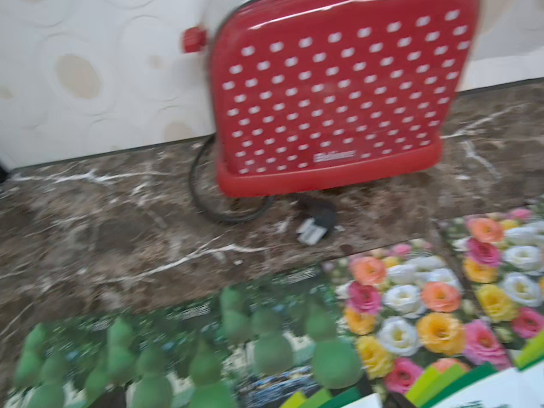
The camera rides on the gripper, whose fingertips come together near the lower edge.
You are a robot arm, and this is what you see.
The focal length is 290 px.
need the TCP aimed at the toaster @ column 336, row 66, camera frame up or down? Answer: up
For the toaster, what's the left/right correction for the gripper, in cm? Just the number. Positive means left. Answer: -7.5
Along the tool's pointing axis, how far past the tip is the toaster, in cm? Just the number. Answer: 22.9
